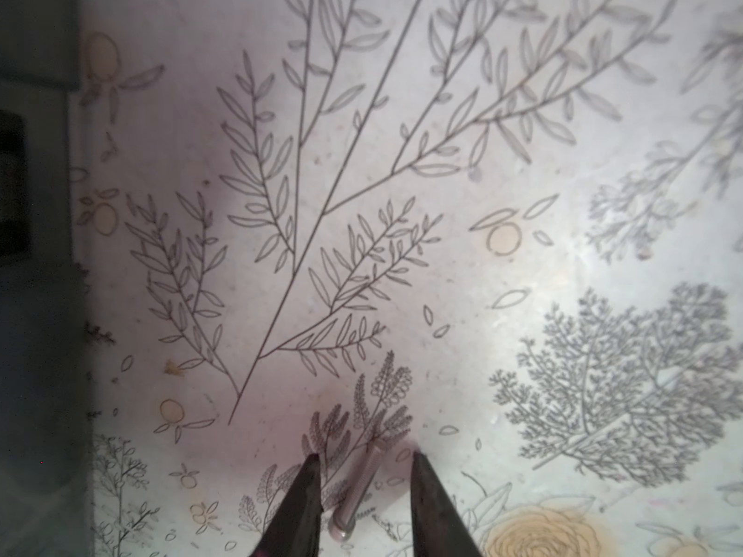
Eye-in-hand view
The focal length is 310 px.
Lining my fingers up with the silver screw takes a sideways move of 0.9 cm to the left.
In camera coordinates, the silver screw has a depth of 9.8 cm.
